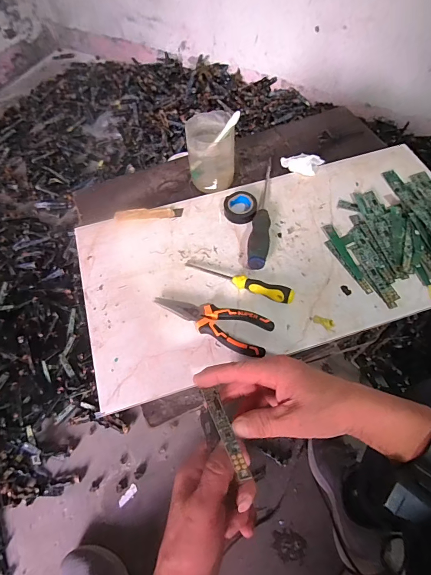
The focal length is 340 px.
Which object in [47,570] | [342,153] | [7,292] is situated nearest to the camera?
[342,153]

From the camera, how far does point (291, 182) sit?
0.57 m

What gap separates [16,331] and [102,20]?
1.26 meters

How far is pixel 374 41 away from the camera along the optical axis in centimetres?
101.5

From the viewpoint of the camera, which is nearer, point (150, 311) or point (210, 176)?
point (150, 311)

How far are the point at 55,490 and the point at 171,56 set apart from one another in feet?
4.87

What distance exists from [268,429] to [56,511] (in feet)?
2.18

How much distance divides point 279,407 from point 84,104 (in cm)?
140.9

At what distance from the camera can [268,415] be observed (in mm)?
301

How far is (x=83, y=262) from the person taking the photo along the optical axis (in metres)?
0.50

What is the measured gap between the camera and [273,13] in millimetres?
1092

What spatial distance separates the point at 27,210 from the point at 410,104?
4.114 feet

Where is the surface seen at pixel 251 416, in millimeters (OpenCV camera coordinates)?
(32, 114, 305)

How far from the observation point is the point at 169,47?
1.33 meters

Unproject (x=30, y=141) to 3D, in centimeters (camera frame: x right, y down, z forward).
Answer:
(-67.3, -53.1, 125.3)

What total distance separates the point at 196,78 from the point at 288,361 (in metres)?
1.30

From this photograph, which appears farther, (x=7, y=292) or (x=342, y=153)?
(x=7, y=292)

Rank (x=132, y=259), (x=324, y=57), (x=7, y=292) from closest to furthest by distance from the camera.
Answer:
(x=132, y=259)
(x=7, y=292)
(x=324, y=57)

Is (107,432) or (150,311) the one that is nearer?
(150,311)

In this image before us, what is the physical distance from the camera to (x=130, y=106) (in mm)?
1289

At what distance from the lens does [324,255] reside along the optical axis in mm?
506

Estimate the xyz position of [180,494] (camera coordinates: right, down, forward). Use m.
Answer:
(-0.029, 0.170, 0.284)

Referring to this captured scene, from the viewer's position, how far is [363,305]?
0.47 m
